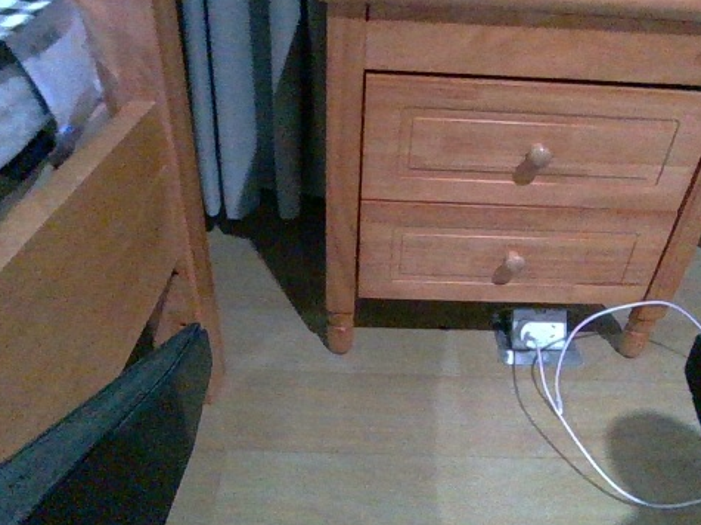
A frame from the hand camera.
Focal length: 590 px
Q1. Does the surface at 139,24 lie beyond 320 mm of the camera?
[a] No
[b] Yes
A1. b

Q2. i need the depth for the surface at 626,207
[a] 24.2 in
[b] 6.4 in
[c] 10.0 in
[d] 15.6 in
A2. a

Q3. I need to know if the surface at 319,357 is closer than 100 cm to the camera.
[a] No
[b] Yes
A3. b

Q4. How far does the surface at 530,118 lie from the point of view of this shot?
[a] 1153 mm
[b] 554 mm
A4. b

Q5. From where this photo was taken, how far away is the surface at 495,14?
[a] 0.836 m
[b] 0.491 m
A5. b

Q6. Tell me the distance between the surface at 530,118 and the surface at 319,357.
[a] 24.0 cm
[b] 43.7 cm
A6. b

